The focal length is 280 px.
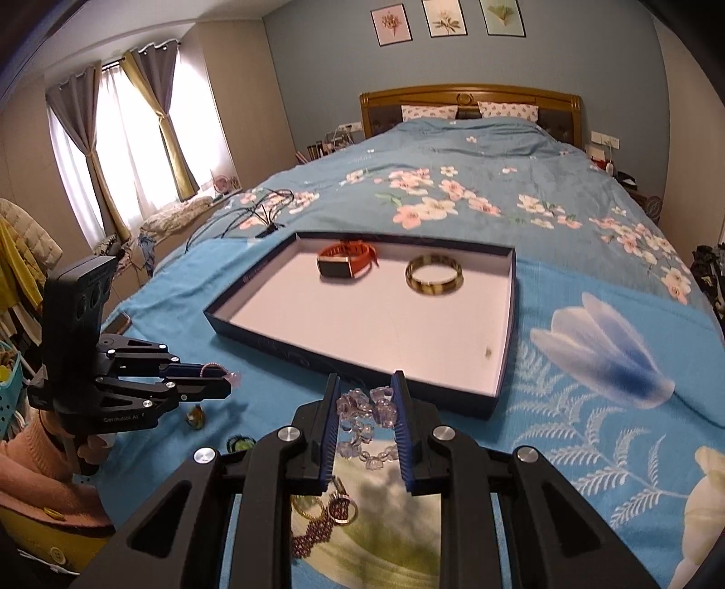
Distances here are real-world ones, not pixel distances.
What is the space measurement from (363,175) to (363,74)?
1873 mm

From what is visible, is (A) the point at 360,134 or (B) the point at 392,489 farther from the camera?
(A) the point at 360,134

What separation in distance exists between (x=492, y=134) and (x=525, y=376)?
68.66 inches

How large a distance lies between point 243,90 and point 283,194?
6.421ft

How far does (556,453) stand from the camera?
0.134 m

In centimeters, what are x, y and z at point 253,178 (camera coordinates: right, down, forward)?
(-106.4, -130.7, 231.9)

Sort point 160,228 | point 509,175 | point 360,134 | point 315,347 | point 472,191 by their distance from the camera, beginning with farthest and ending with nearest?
point 360,134 > point 160,228 > point 509,175 > point 472,191 > point 315,347

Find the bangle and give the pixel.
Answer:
(434, 274)

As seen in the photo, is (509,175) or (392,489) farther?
(509,175)

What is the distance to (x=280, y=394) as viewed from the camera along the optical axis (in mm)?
217

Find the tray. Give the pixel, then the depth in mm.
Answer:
(507, 344), 183 mm

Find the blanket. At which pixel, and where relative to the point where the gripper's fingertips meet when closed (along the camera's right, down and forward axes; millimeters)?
(589,430), offset (159, 46, 7)

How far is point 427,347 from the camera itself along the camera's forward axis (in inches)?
8.94

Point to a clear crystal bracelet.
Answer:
(367, 421)

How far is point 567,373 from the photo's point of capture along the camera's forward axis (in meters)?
0.175

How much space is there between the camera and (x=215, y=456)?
6.5cm

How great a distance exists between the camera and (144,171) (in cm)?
163.3

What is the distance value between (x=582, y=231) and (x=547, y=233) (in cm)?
12.5

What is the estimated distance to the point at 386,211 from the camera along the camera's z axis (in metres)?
0.568

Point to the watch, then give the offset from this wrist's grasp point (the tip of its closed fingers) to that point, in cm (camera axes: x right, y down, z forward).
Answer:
[346, 263], offset (-2.1, -9.3, 17.6)

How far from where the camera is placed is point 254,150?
2203mm

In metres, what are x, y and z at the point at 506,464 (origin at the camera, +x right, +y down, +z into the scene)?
(0.044, 0.046, 0.068)

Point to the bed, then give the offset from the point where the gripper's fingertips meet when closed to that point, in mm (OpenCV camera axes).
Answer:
(566,212), offset (551, -313, 446)
